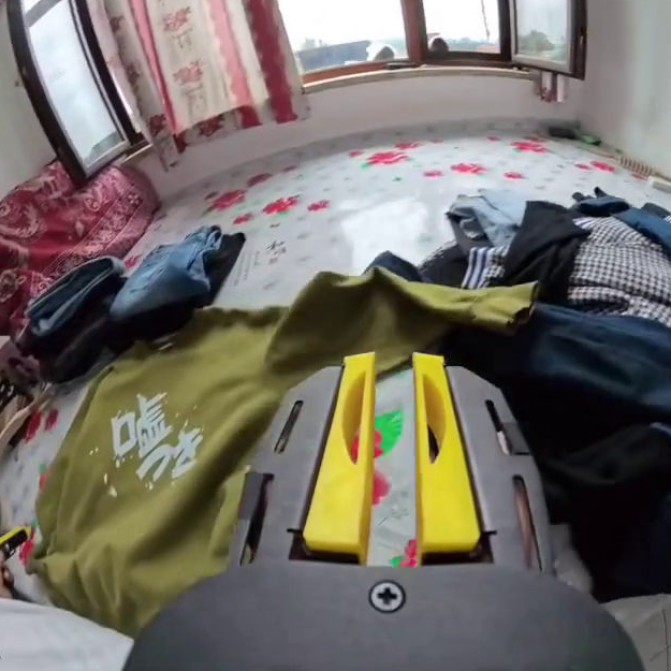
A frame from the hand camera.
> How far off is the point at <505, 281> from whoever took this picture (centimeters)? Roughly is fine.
52 cm
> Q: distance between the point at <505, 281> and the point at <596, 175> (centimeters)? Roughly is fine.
124 cm
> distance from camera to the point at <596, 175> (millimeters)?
998 mm
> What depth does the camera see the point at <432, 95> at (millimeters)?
1452 mm
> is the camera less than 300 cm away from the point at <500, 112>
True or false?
true
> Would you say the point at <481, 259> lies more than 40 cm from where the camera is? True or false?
true
